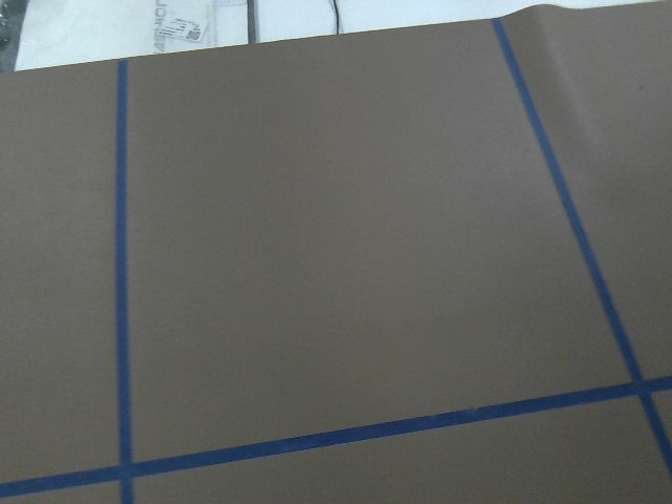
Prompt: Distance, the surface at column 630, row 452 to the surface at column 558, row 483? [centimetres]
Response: 5.9 centimetres

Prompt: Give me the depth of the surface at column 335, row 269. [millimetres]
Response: 413 millimetres

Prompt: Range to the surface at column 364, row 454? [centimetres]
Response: 35.9 centimetres

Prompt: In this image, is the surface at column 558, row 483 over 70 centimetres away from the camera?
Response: No

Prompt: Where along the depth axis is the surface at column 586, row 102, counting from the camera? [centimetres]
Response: 47.0 centimetres

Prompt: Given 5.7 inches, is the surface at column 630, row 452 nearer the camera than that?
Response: No

